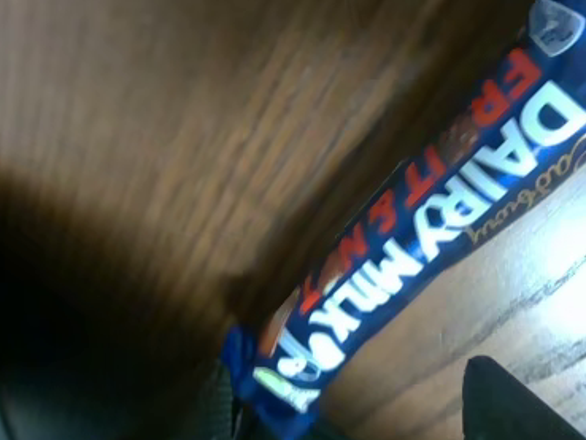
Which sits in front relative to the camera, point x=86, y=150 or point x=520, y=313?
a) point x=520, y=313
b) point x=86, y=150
a) point x=520, y=313

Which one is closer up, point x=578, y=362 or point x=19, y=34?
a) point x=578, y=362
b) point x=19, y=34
a) point x=578, y=362

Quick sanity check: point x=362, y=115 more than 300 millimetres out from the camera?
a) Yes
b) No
b) No

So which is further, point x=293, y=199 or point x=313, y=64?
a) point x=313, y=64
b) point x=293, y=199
b) point x=293, y=199

